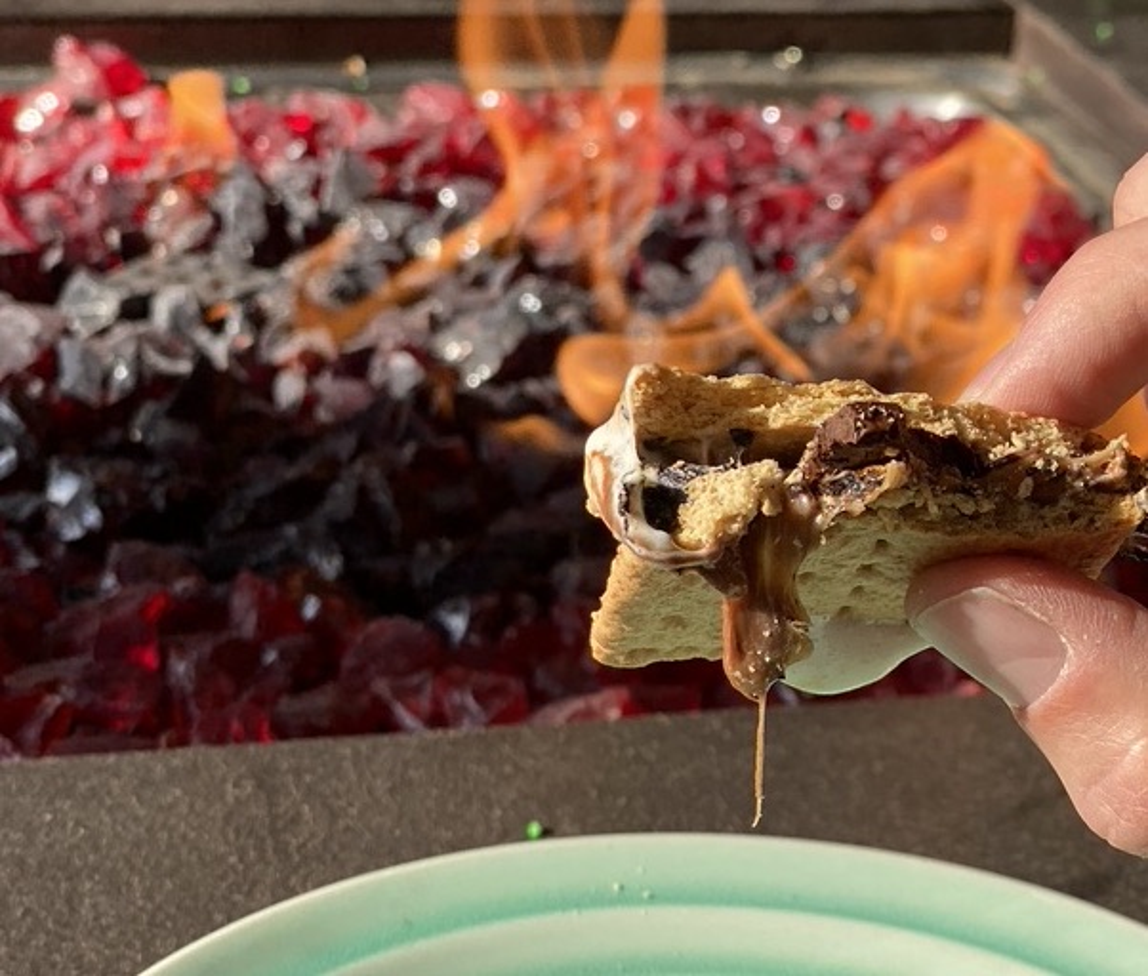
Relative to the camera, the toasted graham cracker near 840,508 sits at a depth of 243 mm.
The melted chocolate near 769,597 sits 250 mm from the camera.
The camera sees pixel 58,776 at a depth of 333 mm.
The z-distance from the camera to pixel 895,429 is 242 mm.
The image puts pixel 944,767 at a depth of 350 mm.
